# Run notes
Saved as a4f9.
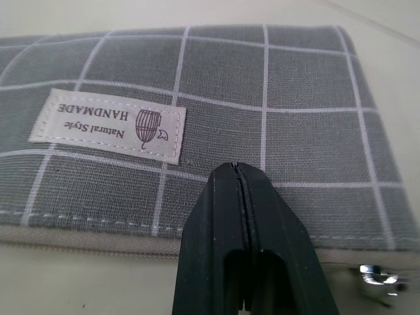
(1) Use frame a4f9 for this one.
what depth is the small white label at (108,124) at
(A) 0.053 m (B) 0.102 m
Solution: B
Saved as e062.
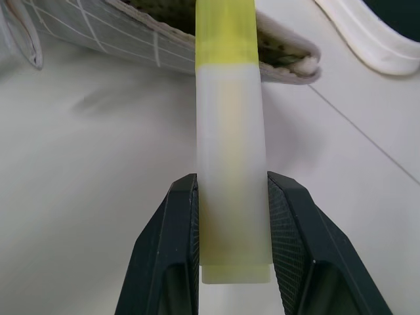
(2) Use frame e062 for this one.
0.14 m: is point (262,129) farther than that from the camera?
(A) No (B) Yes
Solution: A
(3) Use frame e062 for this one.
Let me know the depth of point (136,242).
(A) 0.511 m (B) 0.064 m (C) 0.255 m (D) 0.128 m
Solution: B
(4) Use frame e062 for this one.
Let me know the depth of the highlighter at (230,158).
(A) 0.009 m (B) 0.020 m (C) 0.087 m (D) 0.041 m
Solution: C
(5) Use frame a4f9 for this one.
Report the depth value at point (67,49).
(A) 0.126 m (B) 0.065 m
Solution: A
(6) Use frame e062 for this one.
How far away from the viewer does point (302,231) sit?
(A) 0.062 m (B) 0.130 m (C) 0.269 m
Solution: A
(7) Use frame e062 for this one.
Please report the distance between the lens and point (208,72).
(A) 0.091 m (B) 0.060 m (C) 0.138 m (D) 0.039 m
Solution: A
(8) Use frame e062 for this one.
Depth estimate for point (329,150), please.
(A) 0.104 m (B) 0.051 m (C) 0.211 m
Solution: C
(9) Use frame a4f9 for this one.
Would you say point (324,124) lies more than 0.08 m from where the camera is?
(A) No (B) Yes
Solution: B
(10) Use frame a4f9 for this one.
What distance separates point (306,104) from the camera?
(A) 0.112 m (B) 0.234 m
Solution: A
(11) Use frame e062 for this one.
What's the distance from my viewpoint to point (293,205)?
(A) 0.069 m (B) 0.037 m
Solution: A
